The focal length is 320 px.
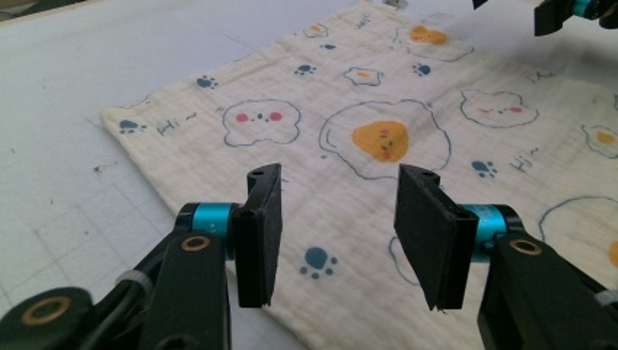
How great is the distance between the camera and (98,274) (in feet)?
0.455

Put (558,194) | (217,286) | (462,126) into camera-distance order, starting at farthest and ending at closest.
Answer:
(462,126) → (558,194) → (217,286)

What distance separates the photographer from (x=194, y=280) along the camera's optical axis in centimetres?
5.8

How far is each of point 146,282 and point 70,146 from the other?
174mm

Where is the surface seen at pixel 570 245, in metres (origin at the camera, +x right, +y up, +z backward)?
(0.133, -0.036, -0.159)

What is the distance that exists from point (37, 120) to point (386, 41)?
28.8 cm

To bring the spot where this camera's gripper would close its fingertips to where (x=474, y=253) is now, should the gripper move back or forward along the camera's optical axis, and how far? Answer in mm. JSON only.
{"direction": "back", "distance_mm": 38}

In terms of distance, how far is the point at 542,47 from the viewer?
0.312m

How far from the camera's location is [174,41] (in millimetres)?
287

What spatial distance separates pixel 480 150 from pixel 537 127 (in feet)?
0.191

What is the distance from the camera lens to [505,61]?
28.7cm

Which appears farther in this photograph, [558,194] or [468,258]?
[558,194]

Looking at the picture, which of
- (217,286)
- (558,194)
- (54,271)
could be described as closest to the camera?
(217,286)

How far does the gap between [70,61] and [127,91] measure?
7.2 centimetres

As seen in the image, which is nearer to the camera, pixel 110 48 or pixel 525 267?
pixel 525 267

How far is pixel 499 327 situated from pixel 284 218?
0.111 meters

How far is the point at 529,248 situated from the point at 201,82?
23.6cm

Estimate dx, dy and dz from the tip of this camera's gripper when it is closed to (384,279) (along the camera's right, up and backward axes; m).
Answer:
(0.024, -0.040, -0.029)

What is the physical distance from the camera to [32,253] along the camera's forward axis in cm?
14.4

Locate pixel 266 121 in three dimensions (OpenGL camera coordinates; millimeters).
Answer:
(-29, 36, -215)

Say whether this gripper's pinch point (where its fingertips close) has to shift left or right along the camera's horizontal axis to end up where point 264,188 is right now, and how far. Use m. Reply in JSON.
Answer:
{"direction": "left", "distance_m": 0.022}

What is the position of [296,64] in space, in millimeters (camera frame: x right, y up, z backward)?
(-11, 93, -268)

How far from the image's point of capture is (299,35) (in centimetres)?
30.5

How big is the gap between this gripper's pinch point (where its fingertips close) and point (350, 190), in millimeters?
66

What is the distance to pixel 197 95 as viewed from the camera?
0.761 feet

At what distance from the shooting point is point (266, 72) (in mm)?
258
